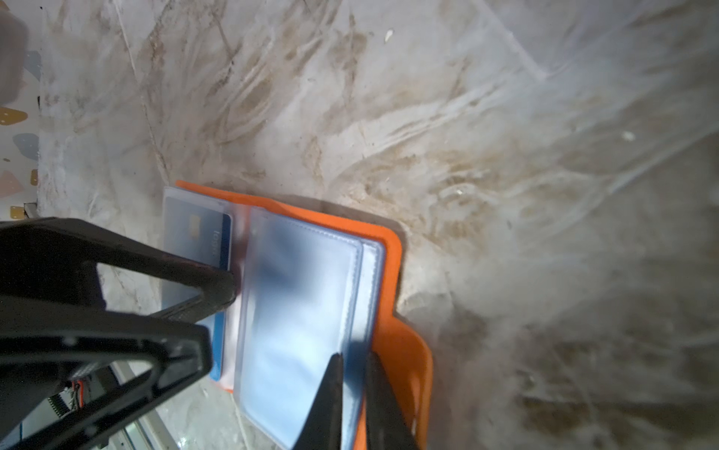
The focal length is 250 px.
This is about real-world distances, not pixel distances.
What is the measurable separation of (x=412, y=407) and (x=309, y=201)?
84 mm

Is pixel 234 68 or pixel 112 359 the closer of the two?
pixel 112 359

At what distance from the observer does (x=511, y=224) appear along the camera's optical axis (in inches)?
2.94

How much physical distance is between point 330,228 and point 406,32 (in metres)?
0.072

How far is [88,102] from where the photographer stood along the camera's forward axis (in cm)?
24.9

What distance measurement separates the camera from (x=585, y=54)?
0.214 ft

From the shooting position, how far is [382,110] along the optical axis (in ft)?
0.308

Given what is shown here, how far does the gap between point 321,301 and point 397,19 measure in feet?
0.334

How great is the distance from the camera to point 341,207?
104 mm

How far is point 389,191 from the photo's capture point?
0.307 feet

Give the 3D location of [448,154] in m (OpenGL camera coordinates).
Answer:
(0.030, 0.021, -0.083)

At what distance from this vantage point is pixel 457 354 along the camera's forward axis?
84 mm

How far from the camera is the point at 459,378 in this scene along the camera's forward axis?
0.084m

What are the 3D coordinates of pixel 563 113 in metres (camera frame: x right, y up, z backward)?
(0.056, 0.027, -0.068)

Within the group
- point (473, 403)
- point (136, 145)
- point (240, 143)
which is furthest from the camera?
point (136, 145)

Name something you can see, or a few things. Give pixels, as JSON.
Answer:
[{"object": "blue credit card", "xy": [195, 233]}]

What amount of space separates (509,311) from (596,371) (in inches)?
0.90

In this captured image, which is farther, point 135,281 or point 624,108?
point 135,281
